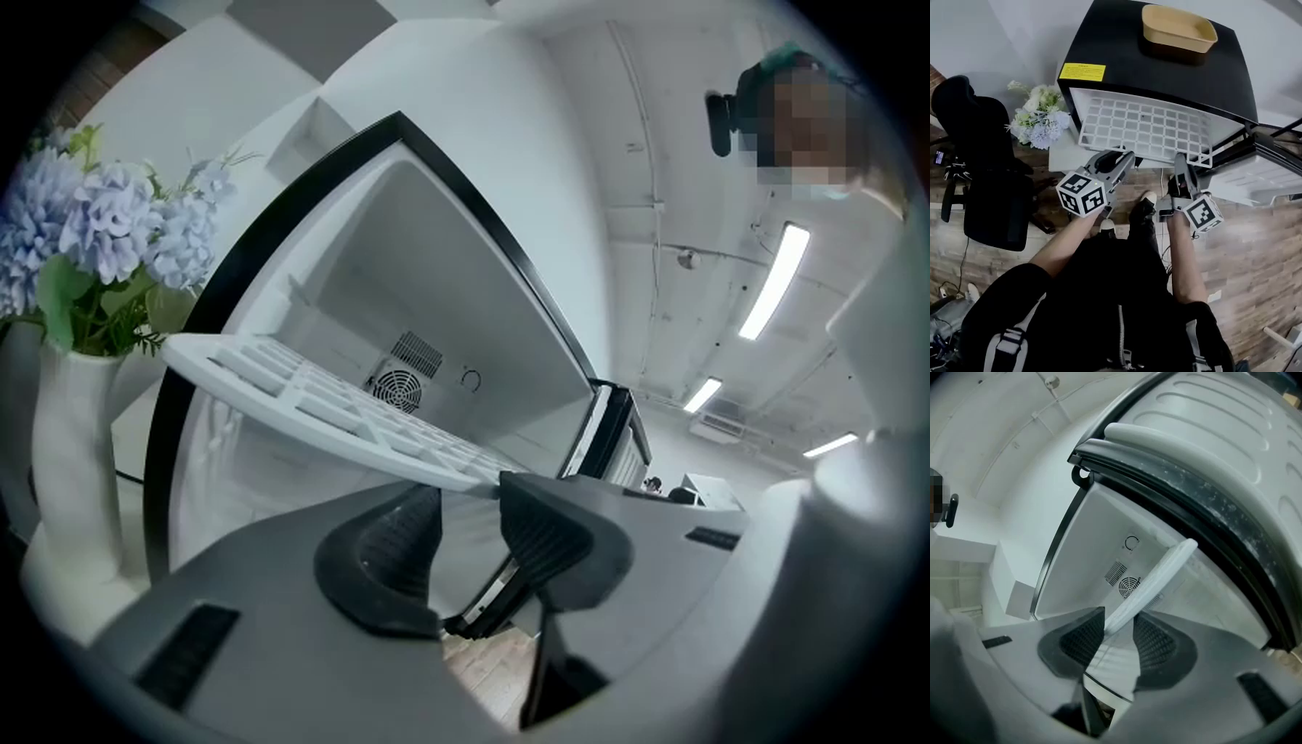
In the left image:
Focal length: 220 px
(1) What's the distance to the spot at (643,246) from the camera position? A rough figure will do. Write numbers in words.
Solution: one hundred forty-five centimetres
(2) how far away is the spot at (509,242) from the camera in this shot
A rough figure will do. Write numbers in words.
Solution: sixteen centimetres
(3) The spot at (484,312) is further than the spot at (307,242) by how much? A rough figure will do. Write numbers in words.
Solution: fifteen centimetres
(4) Estimate the camera's range to the spot at (329,317). A rough figure will do. Write numbers in words.
Solution: twenty-six centimetres
(5) What's the range from the camera to the spot at (402,376)? A rough figure will do. Write numbers in words.
Solution: thirty-three centimetres
